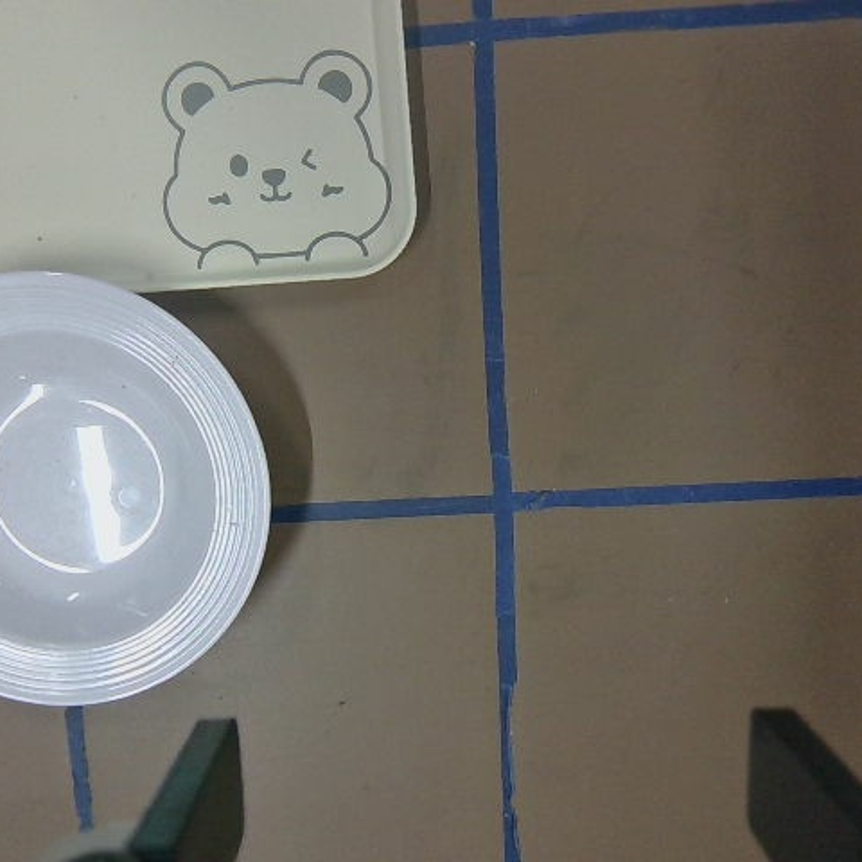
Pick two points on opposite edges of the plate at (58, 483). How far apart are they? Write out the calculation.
Actual size ≈ 22.1 cm
Opposite edges: (59, 275), (59, 703)
Size in pixels = 703 - 275 = 428 px
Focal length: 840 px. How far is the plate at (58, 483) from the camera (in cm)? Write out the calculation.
Depth = focal length · actual size / size in pixels = 840 · 22.1 / 428 = 43.4 cm
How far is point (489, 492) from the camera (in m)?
0.444
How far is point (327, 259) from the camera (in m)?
0.426
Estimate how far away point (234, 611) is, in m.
0.430
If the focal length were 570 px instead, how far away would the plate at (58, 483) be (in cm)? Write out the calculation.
Depth = focal length · actual size / size in pixels = 570 · 22.1 / 428 = 29.4 cm
